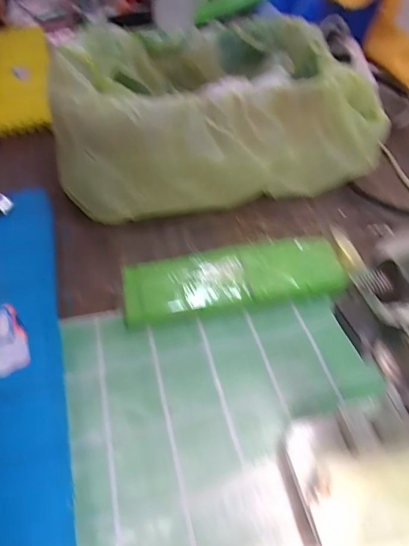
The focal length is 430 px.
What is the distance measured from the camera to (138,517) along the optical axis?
243mm

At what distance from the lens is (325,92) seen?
37.1 cm

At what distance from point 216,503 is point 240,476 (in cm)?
2.1

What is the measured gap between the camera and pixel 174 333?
1.043 ft

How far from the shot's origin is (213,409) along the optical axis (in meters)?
0.289

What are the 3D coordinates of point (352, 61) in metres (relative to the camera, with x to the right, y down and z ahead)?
(0.181, -0.259, 0.531)

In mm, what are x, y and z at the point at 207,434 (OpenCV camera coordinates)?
(2, 104, 279)

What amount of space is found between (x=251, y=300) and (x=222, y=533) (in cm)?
15.5

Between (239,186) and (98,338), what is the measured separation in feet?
0.609

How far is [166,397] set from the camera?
0.964 feet

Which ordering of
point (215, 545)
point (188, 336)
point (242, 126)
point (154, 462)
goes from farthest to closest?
point (242, 126)
point (188, 336)
point (154, 462)
point (215, 545)

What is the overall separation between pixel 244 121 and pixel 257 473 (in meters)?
0.263

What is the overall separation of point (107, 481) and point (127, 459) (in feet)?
0.055

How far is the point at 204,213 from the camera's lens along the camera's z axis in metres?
0.406

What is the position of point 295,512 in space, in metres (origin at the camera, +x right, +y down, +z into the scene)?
(0.051, 0.134, 0.243)

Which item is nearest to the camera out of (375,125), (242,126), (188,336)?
(188,336)

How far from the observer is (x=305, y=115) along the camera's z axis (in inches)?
14.76

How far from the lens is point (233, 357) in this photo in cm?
30.9

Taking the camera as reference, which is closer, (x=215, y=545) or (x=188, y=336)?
(x=215, y=545)

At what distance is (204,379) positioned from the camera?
0.991 feet

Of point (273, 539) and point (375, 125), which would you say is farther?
point (375, 125)

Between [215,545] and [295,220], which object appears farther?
[295,220]

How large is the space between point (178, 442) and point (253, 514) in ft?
0.201
